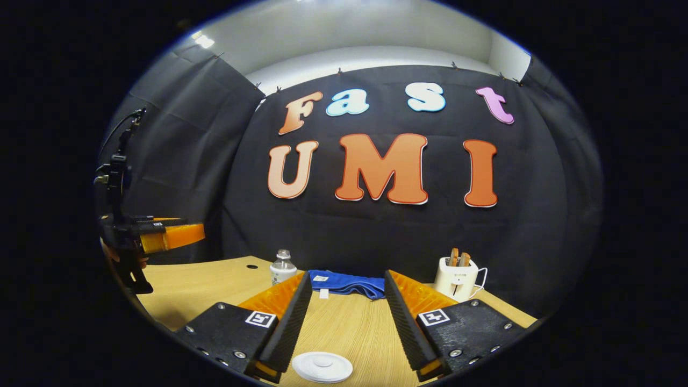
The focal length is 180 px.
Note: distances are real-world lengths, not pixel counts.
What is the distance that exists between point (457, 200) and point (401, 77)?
2.325 feet

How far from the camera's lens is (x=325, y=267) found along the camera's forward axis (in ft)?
2.084

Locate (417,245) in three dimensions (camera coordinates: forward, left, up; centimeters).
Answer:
(52.0, -24.1, -18.3)

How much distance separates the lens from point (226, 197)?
0.901 meters

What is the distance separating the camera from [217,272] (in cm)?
46.5

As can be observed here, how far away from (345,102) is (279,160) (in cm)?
45.1

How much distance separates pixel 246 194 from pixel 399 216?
77.4 centimetres

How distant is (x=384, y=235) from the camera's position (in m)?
0.566

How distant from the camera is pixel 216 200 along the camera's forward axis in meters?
0.790

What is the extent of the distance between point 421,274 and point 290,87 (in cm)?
136.2

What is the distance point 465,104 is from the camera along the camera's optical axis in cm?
47.9

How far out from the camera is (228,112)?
2.637ft

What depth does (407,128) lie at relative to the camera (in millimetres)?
569

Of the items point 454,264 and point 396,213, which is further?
point 396,213

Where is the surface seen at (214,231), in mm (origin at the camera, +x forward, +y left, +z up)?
(762, 773, -222)

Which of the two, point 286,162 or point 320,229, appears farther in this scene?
point 286,162

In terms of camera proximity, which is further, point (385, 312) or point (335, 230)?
point (335, 230)
